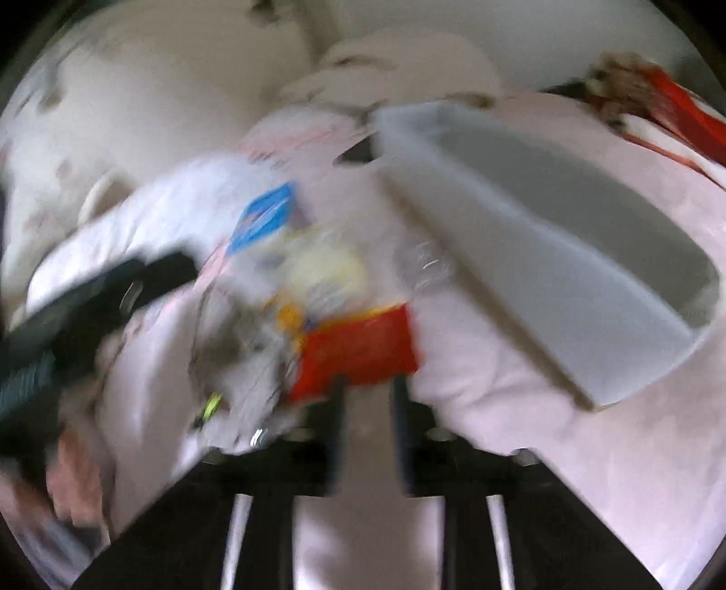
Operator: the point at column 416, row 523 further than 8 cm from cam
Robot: Yes.
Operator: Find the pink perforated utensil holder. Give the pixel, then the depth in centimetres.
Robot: Pink perforated utensil holder not visible.
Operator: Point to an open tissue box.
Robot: Open tissue box not found.
